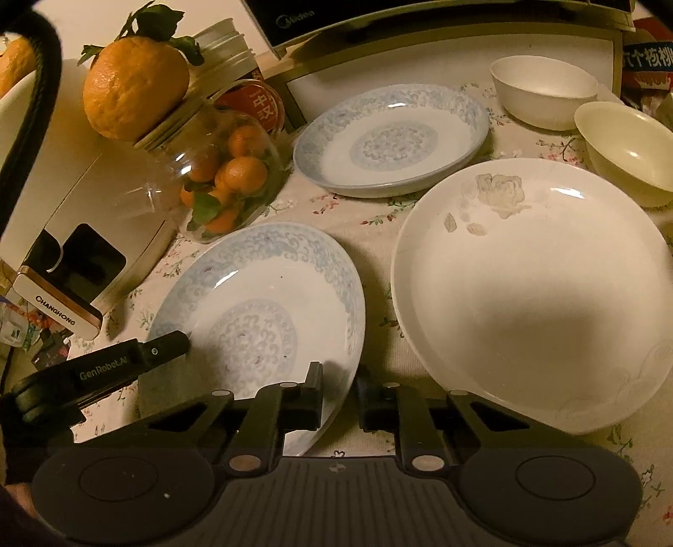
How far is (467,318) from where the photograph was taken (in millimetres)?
164

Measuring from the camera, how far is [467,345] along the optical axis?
15.6cm

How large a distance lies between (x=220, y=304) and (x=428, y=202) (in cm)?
15.6

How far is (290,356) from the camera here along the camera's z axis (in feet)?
0.56

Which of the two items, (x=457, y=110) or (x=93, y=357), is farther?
(x=457, y=110)

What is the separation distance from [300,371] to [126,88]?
241 mm

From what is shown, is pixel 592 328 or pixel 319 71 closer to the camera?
pixel 592 328

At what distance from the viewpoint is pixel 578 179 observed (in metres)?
0.15

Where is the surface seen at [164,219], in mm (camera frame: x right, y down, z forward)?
(-202, -89, 313)

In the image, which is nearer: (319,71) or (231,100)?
(231,100)

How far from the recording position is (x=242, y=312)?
0.20 metres

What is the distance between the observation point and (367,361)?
0.17 meters

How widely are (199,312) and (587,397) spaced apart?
250mm

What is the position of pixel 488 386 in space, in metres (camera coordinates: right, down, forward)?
(0.075, 0.046, 0.140)

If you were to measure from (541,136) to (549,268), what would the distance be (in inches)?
6.13

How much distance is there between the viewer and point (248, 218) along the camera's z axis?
0.28 metres

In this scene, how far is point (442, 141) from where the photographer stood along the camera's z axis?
9.78 inches
